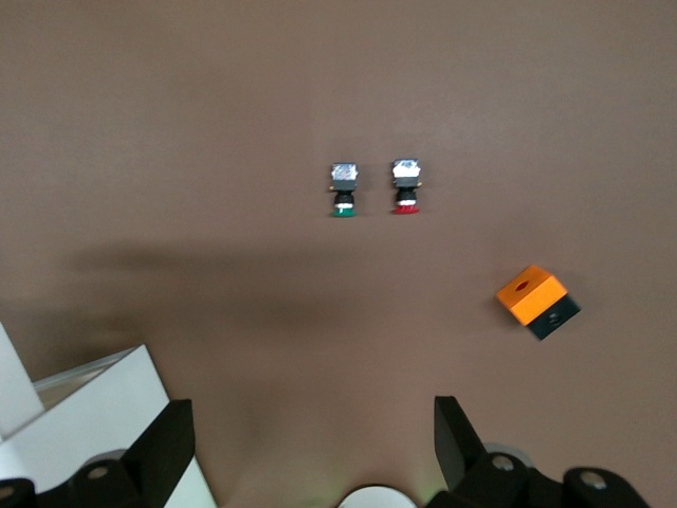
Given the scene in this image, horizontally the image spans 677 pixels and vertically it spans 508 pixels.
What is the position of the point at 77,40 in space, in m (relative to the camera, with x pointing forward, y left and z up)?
(0.621, 0.403, 0.329)

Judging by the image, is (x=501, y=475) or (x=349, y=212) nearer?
(x=501, y=475)

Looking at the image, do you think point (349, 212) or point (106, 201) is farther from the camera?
point (106, 201)

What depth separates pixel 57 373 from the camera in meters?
0.743

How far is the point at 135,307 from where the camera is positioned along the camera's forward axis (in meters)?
0.701

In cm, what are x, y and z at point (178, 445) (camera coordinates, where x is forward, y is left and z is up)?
(13.6, 5.5, -6.3)

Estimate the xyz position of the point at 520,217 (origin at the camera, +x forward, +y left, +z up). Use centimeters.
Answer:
(61.4, -27.1, 5.7)

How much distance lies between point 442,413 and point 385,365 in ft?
1.821

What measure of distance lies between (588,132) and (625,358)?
357 mm

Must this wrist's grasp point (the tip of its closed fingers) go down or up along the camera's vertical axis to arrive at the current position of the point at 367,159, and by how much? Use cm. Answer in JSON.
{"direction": "up", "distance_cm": 20.5}

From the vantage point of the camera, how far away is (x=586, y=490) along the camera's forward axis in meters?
0.092

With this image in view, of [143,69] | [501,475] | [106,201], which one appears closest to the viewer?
[501,475]

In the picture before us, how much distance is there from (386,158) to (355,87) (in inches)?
4.41

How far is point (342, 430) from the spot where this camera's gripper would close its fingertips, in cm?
60.2

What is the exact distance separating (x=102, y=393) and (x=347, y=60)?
0.594 meters

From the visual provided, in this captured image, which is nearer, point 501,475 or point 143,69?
point 501,475

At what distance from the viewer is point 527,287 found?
580 mm

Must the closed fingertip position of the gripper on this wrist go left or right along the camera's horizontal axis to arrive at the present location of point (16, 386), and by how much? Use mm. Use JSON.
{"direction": "left", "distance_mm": 379}

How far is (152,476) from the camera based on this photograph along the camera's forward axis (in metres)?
0.118

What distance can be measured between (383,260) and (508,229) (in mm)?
195

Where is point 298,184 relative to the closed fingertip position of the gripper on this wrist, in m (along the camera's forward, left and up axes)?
(0.471, 0.054, 0.170)

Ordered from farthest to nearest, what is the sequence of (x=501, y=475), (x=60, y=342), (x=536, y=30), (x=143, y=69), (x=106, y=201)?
(x=60, y=342) → (x=106, y=201) → (x=143, y=69) → (x=536, y=30) → (x=501, y=475)

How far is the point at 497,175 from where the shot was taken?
0.605 meters

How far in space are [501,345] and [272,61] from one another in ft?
1.852

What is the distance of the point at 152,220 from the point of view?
2.190 ft

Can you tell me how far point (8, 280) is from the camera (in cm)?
71.3

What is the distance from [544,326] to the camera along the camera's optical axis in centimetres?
56.6
